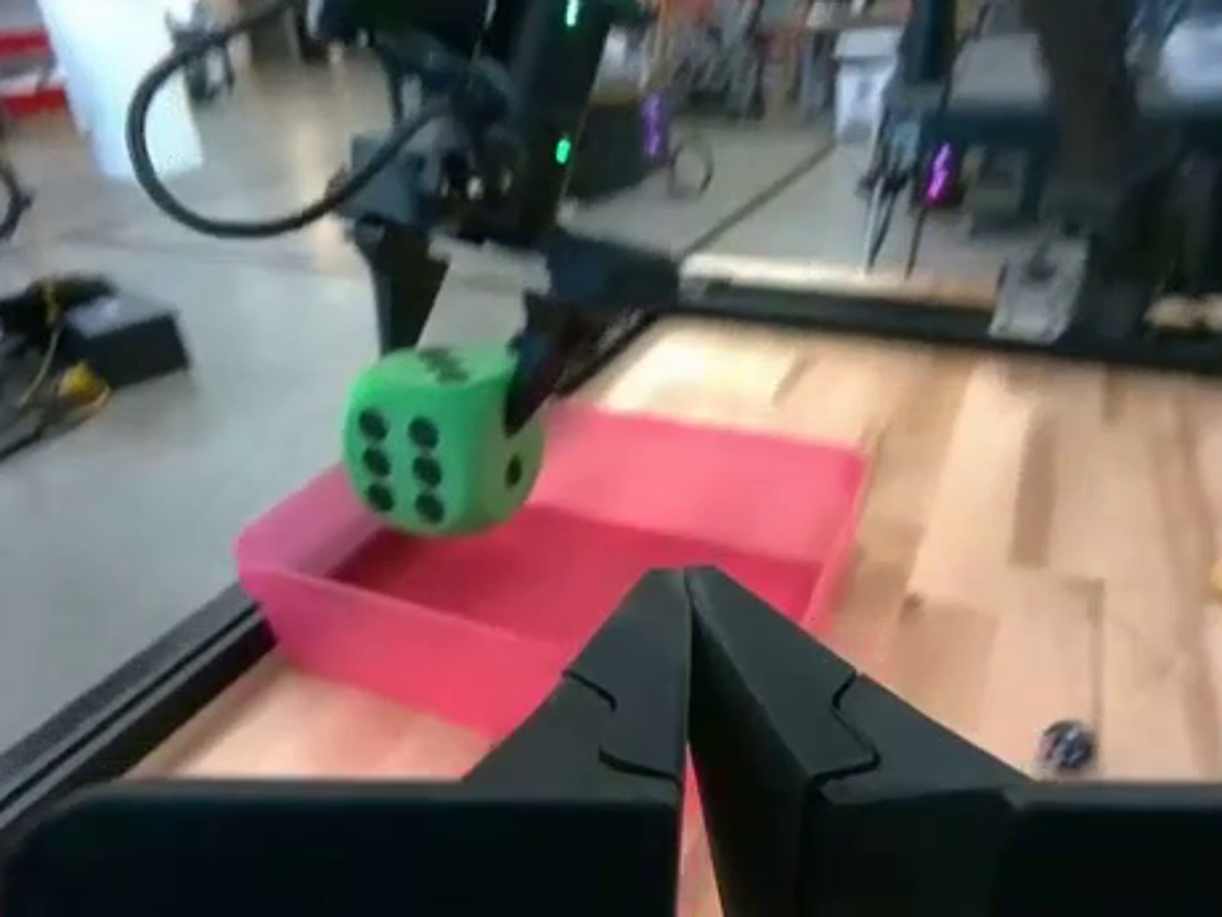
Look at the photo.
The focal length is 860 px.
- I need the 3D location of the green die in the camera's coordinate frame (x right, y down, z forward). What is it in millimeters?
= -76, 10, 400
